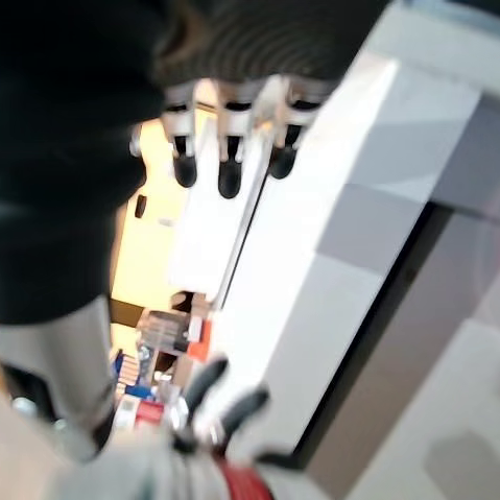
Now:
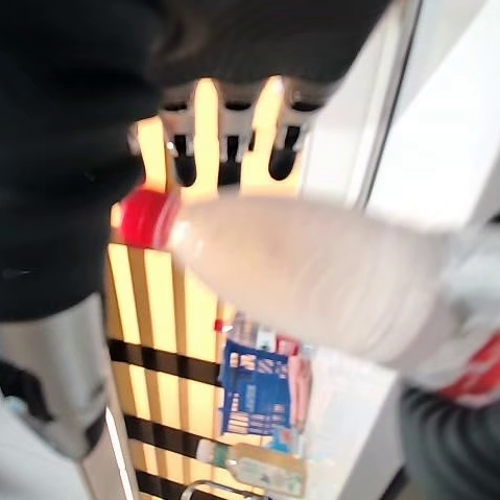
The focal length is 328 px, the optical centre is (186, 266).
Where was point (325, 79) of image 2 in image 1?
on the gripper
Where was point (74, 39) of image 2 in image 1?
on the gripper
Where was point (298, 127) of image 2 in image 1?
on the gripper
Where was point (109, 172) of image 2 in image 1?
on the gripper
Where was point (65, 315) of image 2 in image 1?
on the gripper
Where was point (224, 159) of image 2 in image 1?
on the gripper
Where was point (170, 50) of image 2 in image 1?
on the gripper
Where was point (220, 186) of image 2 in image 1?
on the gripper
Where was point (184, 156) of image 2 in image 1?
on the gripper
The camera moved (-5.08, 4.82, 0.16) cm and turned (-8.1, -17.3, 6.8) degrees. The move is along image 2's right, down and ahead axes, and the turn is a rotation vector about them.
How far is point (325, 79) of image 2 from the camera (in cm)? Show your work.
Match in image 1: it moves with the camera, so can't triangulate
Depth ~ 9.2 cm
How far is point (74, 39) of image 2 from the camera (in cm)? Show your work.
Match in image 1: it moves with the camera, so can't triangulate
Depth ~ 4.3 cm
